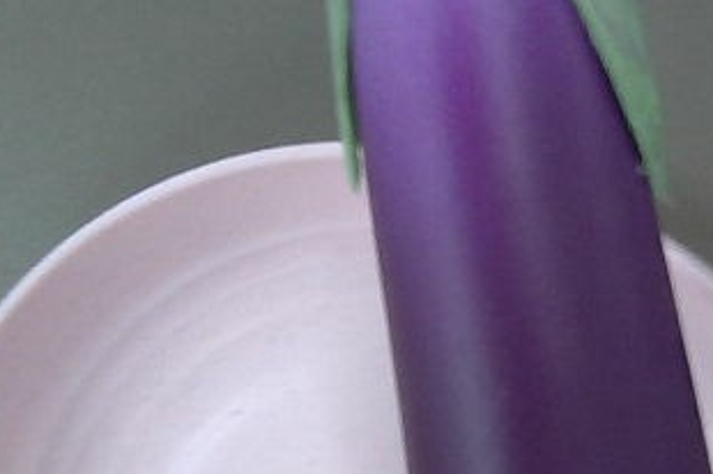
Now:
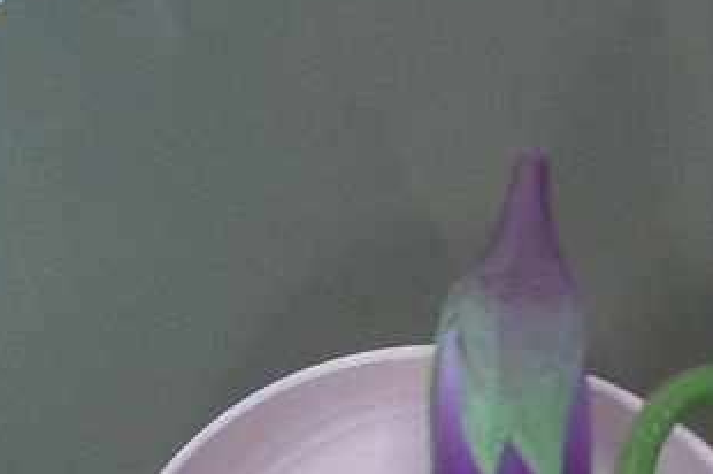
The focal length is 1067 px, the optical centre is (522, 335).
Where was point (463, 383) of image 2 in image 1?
moved
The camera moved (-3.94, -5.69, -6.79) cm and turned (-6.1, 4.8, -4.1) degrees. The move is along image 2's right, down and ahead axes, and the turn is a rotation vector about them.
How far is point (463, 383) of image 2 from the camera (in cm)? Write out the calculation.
In image 1: it moved, so can't triangulate
Depth ≈ 23.1 cm
